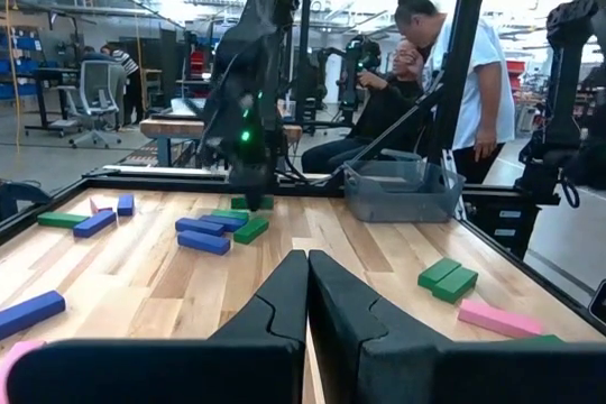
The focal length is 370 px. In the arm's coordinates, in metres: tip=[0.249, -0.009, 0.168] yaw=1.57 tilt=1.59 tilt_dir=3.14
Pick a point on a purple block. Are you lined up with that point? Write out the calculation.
Purple block: at (18, 318)
Where the gripper would land if lowered straight down: below the image
Error right in the image ≈ -0.249 m
Error up in the image ≈ 0.193 m
Image right, in the arm's axes = (cos(yaw), sin(yaw)) = (cos(1.57), sin(1.57)) = (0.001, 1.000)
Image up, in the arm's axes = (-sin(yaw), cos(yaw)) = (-1.000, 0.001)
Move = error right · image right + error up · image up = -0.249 · (0.001, 1.000) + 0.193 · (-1.000, 0.001) = (-0.193, -0.249) m
Target = tip + move = (0.249, -0.009) + (-0.193, -0.249) = (0.056, -0.258) m
Length of the move = √((-0.193)² + (-0.249)²) = 0.315 m
Lined up (within 0.02 m)? 0.315 ≥ 0.02, so no
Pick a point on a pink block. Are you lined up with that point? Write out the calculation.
Pink block: at (514, 326)
Where the gripper would land if lowered straight down: below the image
Error right in the image ≈ 0.241 m
Error up in the image ≈ 0.213 m
Image right, in the arm's axes = (cos(yaw), sin(yaw)) = (cos(1.57), sin(1.57)) = (0.001, 1.000)
Image up, in the arm's axes = (-sin(yaw), cos(yaw)) = (-1.000, 0.001)
Move = error right · image right + error up · image up = 0.241 · (0.001, 1.000) + 0.213 · (-1.000, 0.001) = (-0.213, 0.241) m
Target = tip + move = (0.249, -0.009) + (-0.213, 0.241) = (0.036, 0.232) m
Length of the move = √((-0.213)² + 0.241²) = 0.322 m
Lined up (within 0.02 m)? 0.322 ≥ 0.02, so no
